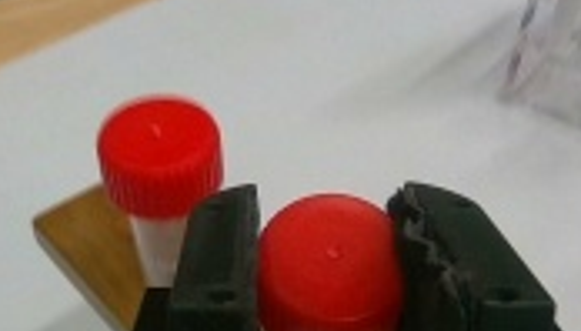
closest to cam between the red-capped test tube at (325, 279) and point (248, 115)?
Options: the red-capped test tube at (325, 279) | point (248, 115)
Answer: the red-capped test tube at (325, 279)
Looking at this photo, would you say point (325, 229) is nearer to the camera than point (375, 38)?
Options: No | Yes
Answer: Yes
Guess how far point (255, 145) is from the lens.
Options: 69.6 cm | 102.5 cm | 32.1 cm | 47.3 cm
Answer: 32.1 cm
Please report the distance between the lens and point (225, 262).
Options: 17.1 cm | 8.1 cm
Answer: 8.1 cm
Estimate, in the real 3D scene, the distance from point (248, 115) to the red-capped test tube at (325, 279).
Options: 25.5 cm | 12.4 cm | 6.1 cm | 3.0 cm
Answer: 25.5 cm
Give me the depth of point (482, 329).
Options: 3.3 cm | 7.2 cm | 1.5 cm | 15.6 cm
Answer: 7.2 cm
